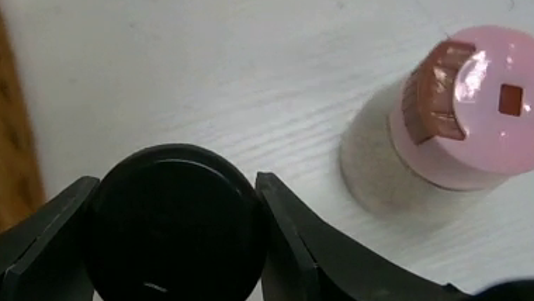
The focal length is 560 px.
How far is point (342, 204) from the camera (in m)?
0.26
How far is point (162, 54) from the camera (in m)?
0.29
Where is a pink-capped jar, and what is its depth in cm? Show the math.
Position in the image: (482, 114)
Edges: (420, 64), (492, 188)
Apparent size = √((492 − 420)² + (188 − 64)²) = 143 px
Real size ≈ 4.5 cm
Distance = focal length × real size / apparent size = 560 × 4.5 / 143 = 17.6 cm
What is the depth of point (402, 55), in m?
0.28
